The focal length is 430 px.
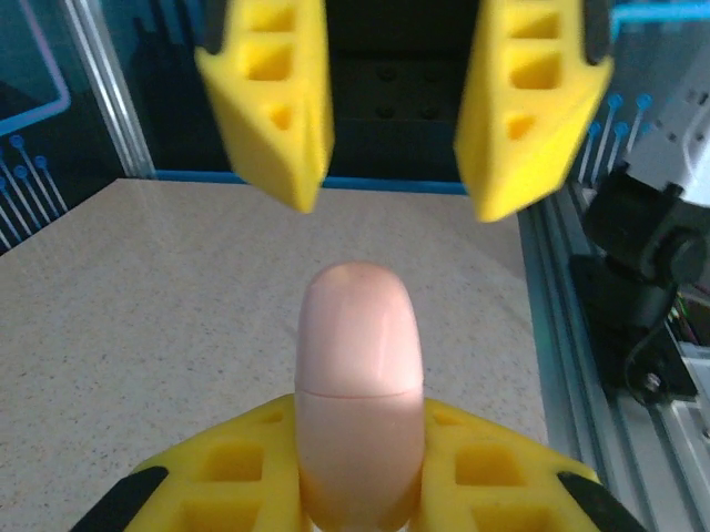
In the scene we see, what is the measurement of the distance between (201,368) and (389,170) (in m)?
0.461

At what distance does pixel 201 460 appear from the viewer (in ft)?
0.210

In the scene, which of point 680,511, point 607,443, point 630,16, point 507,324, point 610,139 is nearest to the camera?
point 680,511

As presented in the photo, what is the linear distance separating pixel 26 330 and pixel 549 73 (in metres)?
0.565

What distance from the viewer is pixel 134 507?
54mm

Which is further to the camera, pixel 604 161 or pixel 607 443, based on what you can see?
pixel 604 161

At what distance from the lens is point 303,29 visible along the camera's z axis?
0.095 m

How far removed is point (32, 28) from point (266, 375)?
63.7cm

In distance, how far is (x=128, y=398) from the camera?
389 mm

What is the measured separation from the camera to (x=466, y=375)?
0.387 m

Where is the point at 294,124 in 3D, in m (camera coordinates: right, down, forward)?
(-0.012, -0.029, 0.089)

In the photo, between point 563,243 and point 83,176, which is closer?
point 563,243

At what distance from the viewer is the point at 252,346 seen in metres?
0.432

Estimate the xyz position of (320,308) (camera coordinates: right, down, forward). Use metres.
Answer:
(-0.005, 0.006, 0.065)

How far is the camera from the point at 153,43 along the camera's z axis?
70.1cm

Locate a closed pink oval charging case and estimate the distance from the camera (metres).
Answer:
(357, 366), 0.059 metres

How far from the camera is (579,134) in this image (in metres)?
0.096

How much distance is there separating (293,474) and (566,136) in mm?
84
